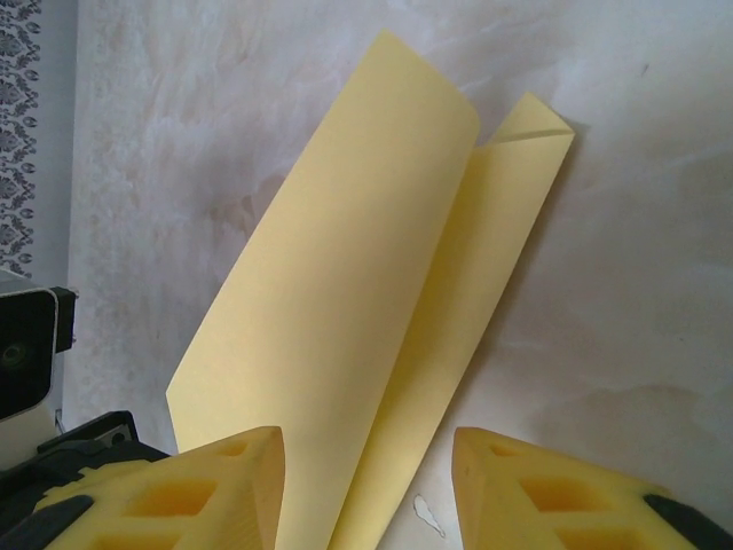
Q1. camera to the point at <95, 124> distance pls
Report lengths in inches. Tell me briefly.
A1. 18.2 in or so.

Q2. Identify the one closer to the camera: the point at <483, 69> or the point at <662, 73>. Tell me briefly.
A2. The point at <662, 73> is closest.

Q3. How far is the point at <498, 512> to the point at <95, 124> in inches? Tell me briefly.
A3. ~21.1 in

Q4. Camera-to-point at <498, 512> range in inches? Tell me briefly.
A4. It's 2.6 in away.

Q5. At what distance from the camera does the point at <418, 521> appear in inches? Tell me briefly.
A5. That's 4.8 in.

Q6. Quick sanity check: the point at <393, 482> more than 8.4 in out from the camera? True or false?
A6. false

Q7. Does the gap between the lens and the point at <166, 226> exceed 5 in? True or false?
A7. true

